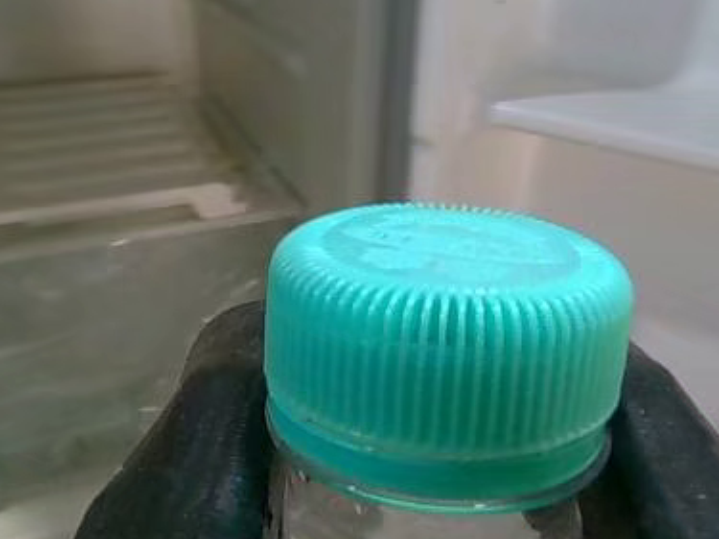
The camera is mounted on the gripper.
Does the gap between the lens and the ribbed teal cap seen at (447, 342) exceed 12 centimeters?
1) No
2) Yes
1
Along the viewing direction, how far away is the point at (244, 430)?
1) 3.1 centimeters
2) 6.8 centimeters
2
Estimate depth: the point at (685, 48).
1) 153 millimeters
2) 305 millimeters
2
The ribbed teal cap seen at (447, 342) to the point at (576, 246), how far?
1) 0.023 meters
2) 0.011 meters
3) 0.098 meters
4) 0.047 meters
1
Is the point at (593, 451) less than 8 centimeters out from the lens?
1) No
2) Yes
2
